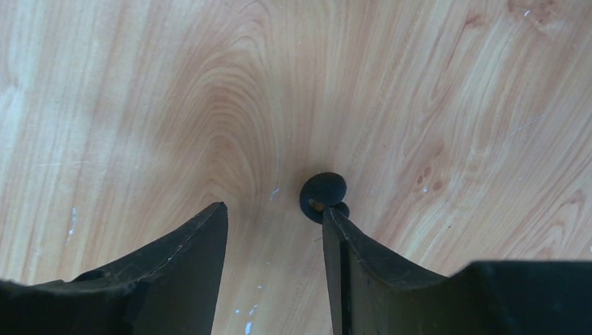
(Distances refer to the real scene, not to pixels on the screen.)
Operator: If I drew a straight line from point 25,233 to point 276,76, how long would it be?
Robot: Best guess: 12.6cm.
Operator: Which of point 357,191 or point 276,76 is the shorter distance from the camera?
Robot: Point 276,76, it seems.
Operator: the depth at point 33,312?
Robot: Maybe 4.2cm.
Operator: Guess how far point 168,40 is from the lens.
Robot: It's 13.2cm away.
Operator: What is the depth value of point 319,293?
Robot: It's 18.7cm away.
